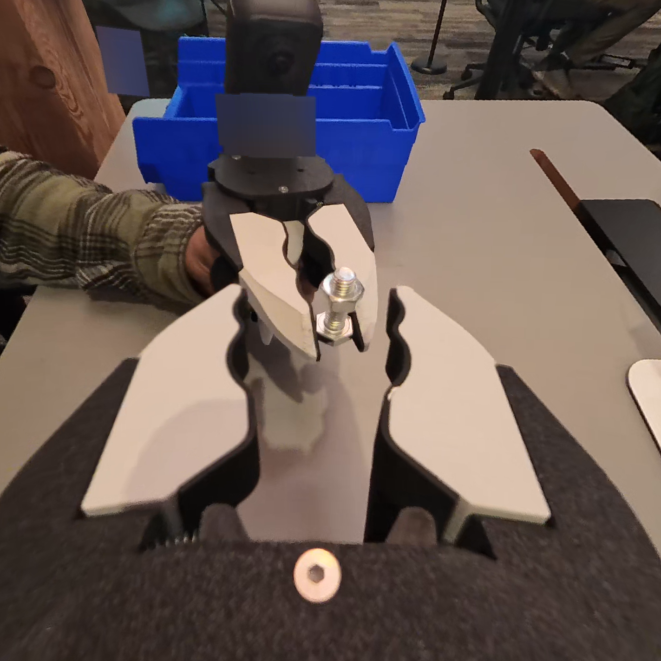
Quick one: depth of the grey table seen at x=477, y=238?
Answer: 41.8 cm
please estimate depth for the blue plastic bin seen at x=361, y=141
Answer: 36.9 cm
What distance separates the grey table seen at x=477, y=238 from the blue plastic bin seen at x=361, y=141?
Answer: 16.5 cm
Is the bolt seen at x=336, y=319 nearer than 30 cm to the camera or not? Answer yes or no.
Answer: yes
Say the depth of the spot at pixel x=513, y=404.
Answer: 8.2 cm
Of the two, the spot at pixel x=327, y=186 and the spot at pixel x=581, y=246, which one is farther back?
Answer: the spot at pixel x=581, y=246
Where along the depth axis is the spot at pixel x=175, y=185, counting from the camera?
Answer: 40.6 cm
how far apart the spot at pixel x=57, y=407 and the bolt seen at x=336, y=319
Answer: 25.2 cm
